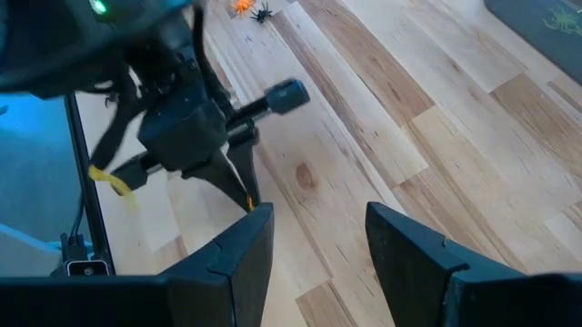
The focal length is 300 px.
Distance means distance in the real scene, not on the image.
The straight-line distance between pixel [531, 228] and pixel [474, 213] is 4.3cm.
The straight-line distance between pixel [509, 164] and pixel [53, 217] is 54.2cm.
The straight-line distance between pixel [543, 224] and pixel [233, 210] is 28.8cm.
